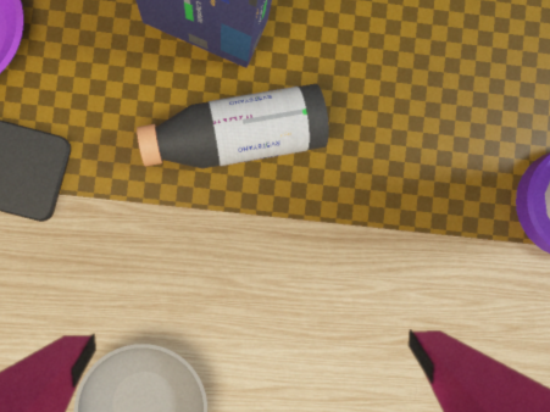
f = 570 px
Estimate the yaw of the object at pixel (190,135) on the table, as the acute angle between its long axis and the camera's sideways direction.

approx. 11 deg

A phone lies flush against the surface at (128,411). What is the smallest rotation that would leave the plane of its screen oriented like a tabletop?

approx. 0 deg

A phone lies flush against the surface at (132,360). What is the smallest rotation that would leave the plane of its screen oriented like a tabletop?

approx. 38 deg

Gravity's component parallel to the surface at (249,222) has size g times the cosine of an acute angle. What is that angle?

approx. 89 deg

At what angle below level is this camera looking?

approx. 82 deg

